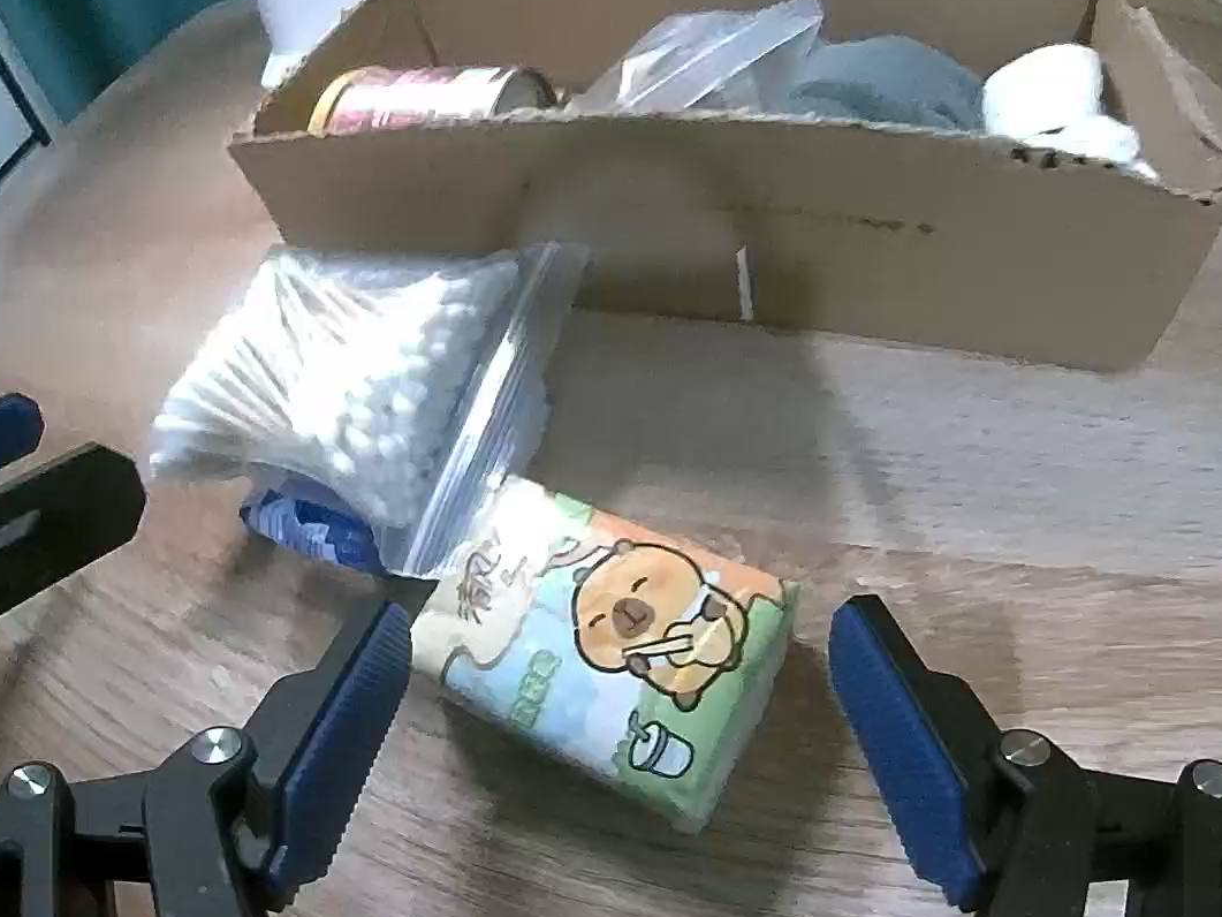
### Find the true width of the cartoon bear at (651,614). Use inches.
From the image, the width of the cartoon bear at (651,614) is estimated at 1.2 inches.

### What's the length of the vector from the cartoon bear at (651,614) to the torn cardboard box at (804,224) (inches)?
A straight line from the cartoon bear at (651,614) to the torn cardboard box at (804,224) would be 3.4 inches long.

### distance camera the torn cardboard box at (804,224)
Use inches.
From the viewpoint of this photo, the torn cardboard box at (804,224) is 5.7 inches away.

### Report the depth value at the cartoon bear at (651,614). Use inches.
The cartoon bear at (651,614) is at a depth of 4.5 inches.

